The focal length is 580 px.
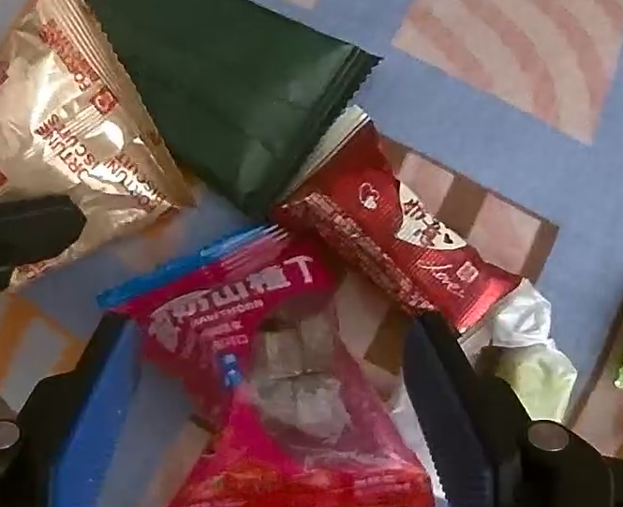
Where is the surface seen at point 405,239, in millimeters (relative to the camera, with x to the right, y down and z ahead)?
(20, -3, 125)

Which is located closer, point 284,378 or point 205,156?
point 284,378

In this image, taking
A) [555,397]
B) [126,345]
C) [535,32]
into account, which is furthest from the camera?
[535,32]

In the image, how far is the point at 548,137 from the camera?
14.2 cm

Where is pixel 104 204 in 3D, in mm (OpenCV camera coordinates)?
(-50, -11, 132)

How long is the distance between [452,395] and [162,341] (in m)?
0.066

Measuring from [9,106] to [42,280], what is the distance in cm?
5.1

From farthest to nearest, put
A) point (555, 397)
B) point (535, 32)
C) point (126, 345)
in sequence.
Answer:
1. point (535, 32)
2. point (555, 397)
3. point (126, 345)

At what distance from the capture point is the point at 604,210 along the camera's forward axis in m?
0.139

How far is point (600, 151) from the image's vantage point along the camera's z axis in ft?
0.462

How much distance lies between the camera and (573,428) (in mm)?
135

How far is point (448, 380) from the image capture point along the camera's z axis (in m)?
0.094

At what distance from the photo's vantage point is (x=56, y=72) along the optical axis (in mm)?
122

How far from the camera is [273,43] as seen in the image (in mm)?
142

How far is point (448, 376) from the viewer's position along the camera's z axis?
0.310 feet

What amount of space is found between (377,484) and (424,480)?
0.011 m

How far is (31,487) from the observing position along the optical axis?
70 mm

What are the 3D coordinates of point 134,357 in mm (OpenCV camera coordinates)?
(-34, 21, 109)

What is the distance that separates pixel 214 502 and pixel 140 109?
0.302 ft

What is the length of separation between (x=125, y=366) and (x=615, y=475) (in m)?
0.087

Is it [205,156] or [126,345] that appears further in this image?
[205,156]

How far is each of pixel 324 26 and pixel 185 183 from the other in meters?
0.057

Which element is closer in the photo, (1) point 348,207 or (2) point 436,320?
(2) point 436,320
